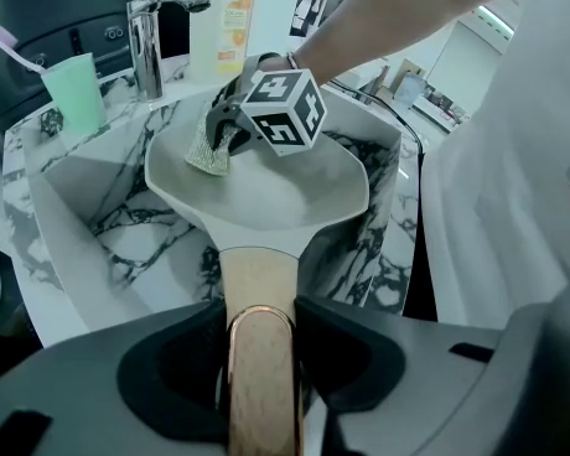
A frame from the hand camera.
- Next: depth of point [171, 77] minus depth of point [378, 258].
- 11.8cm.
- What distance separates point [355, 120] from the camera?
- 29.4cm.
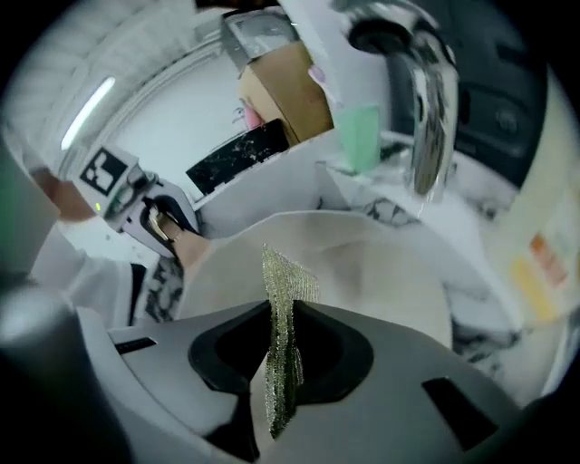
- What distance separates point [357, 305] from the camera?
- 17.9cm.
